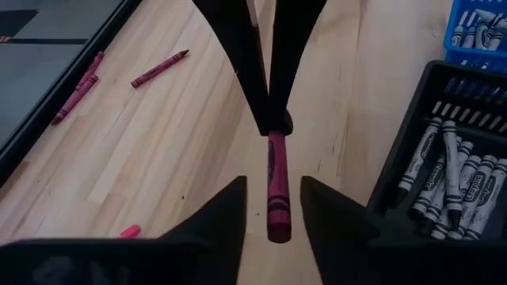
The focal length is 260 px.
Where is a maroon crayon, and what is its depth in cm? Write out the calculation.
Location: (78, 94)
Opposite edges: (52, 124), (95, 75)
Apparent size = √((95 − 52)² + (124 − 75)²) = 65 px
Real size ≈ 8.9 cm
Distance from the camera = focal length × real size / apparent size = 260 × 8.9 / 65 = 35.6 cm
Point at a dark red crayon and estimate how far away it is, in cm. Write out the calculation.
Location: (177, 58)
Opposite edges: (132, 86), (188, 50)
Apparent size = √((188 − 132)² + (86 − 50)²) = 67 px
Real size ≈ 9.2 cm
Distance from the camera = focal length × real size / apparent size = 260 × 9.2 / 67 = 35.7 cm
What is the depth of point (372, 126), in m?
0.244
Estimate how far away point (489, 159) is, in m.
0.197
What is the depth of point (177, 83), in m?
0.337
